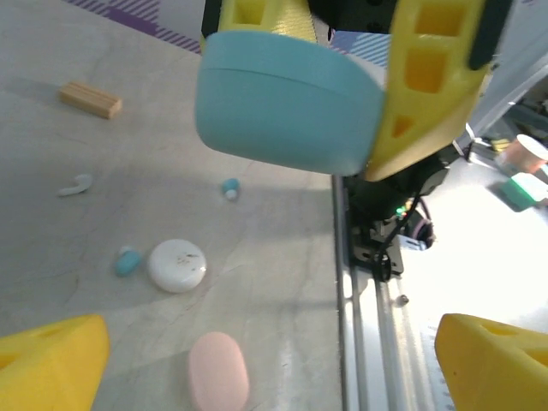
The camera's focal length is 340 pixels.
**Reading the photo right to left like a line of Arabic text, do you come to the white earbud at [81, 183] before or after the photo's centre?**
after

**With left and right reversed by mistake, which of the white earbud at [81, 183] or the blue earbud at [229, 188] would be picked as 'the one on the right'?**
the white earbud

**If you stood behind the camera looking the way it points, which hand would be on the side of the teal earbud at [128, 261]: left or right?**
left

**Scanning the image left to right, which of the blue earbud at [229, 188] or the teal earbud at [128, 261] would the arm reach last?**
the blue earbud

